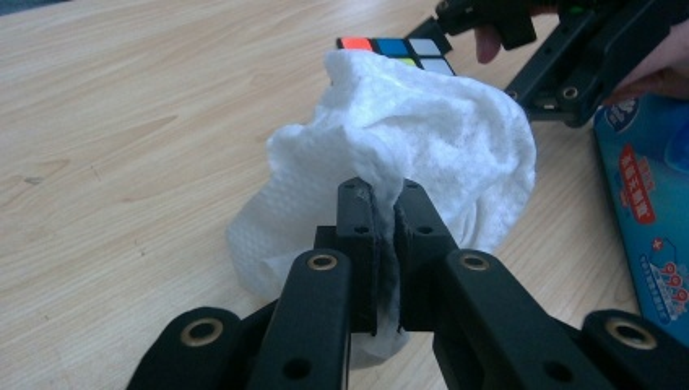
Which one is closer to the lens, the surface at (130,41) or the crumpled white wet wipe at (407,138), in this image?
The crumpled white wet wipe at (407,138), by the look of it.
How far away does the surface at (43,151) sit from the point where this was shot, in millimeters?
It's about 227 millimeters away.
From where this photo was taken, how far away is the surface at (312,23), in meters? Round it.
It's 0.34 meters away.
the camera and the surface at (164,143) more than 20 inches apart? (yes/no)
No.
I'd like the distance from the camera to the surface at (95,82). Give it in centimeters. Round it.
Around 27 centimeters.
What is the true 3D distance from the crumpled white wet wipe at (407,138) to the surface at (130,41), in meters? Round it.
0.30 meters
